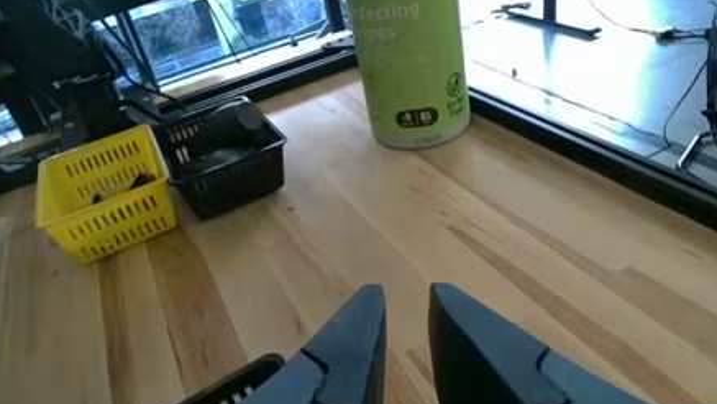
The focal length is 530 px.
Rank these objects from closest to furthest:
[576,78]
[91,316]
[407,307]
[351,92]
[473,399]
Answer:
[473,399] → [407,307] → [91,316] → [351,92] → [576,78]

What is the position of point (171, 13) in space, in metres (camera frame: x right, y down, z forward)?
(-1.160, -1.166, 3.310)

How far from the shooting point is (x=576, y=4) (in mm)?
3446

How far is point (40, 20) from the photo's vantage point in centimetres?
55.8

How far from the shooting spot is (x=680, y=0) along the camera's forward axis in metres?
3.127

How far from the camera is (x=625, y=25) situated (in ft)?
9.798

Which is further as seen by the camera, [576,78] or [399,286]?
[576,78]

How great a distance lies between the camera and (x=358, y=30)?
0.490 metres

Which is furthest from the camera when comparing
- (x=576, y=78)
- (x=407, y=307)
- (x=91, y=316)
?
(x=576, y=78)

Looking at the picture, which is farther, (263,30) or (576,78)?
(263,30)

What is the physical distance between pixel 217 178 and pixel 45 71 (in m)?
0.298

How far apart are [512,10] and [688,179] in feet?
11.251

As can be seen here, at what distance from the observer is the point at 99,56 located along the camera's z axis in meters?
0.623

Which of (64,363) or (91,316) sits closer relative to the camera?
(64,363)

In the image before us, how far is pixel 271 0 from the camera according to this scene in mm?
3450

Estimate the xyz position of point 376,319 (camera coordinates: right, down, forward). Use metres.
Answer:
(0.003, 0.019, 0.084)

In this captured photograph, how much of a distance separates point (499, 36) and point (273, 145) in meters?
3.063

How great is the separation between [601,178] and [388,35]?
0.726ft

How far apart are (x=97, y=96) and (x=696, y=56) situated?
2.737m

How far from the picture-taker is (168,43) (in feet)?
10.969

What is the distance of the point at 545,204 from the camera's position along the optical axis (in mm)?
425

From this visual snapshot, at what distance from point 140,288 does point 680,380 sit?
384 mm

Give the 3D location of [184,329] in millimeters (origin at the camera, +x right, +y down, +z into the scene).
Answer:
(-126, 92, 383)
